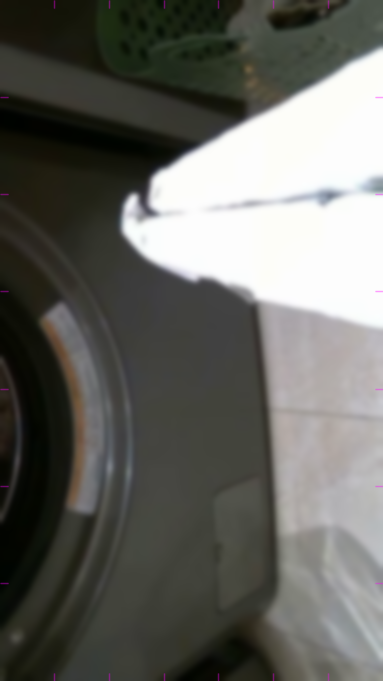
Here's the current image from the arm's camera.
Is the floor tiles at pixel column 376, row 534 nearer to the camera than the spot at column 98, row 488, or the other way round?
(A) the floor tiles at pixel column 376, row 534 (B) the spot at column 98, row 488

(B) the spot at column 98, row 488

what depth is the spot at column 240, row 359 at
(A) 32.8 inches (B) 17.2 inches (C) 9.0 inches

(A) 32.8 inches

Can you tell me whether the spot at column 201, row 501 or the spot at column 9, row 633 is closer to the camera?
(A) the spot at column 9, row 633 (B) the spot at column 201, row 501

(A) the spot at column 9, row 633

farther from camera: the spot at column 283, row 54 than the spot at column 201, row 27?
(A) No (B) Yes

(A) No

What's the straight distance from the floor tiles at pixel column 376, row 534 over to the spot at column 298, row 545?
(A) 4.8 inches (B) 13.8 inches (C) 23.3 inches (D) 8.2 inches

(A) 4.8 inches

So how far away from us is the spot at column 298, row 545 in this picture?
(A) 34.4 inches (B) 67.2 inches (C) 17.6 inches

(A) 34.4 inches

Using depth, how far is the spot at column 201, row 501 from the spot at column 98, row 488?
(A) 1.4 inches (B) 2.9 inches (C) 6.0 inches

(C) 6.0 inches

